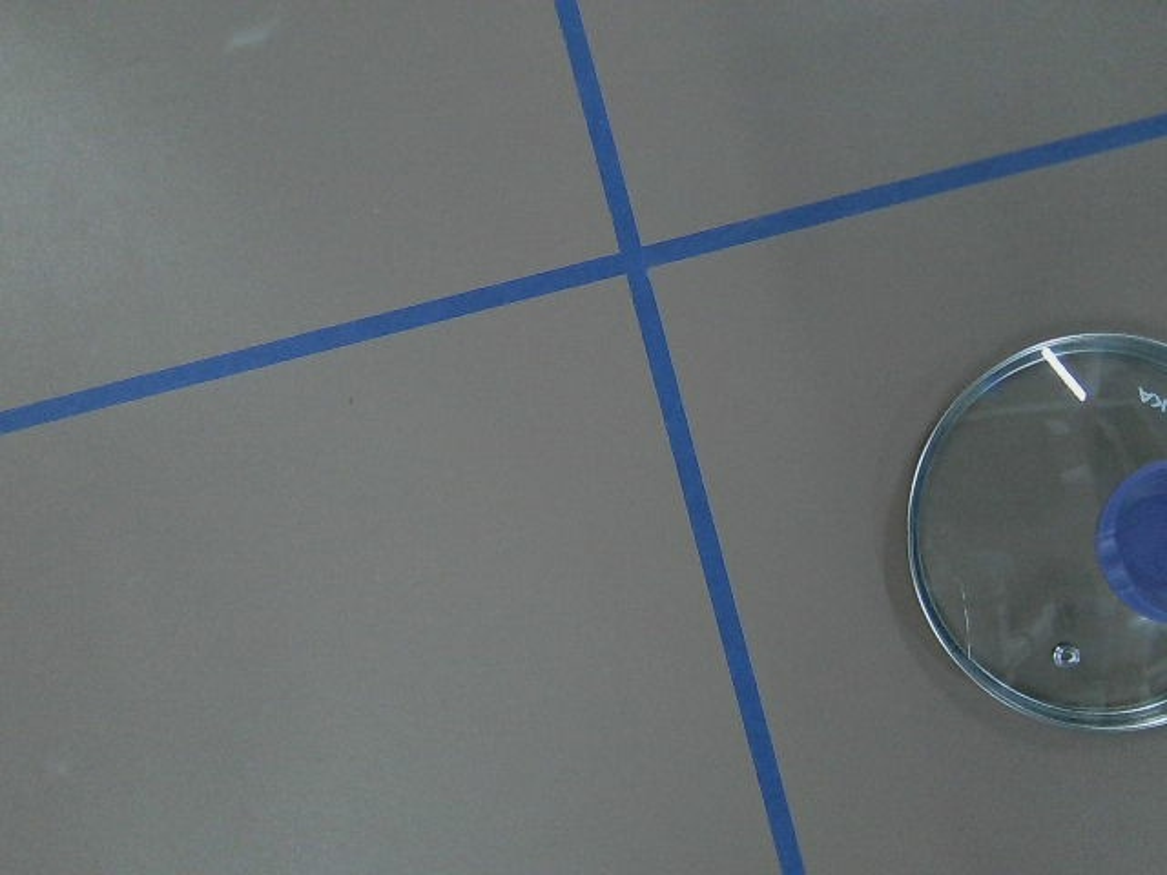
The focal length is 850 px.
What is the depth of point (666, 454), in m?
0.381
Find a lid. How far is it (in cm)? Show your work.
Position in the image: (1040, 487)
Endpoints: (1037, 345), (1037, 715)
Size in the image = 715 - 345 = 370 px
Actual size ≈ 16.4 cm
Distance from the camera = focal length × actual size / size in the image = 850 × 16.4 / 370 = 37.7 cm
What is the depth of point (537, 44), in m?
0.386
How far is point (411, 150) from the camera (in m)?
0.385
